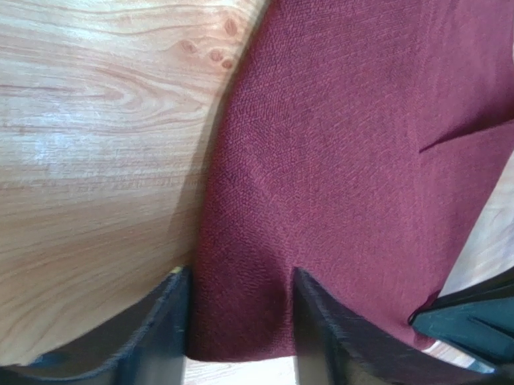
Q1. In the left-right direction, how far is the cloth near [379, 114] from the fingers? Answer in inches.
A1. right by 2.6 inches

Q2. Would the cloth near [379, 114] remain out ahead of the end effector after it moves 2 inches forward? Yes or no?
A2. yes

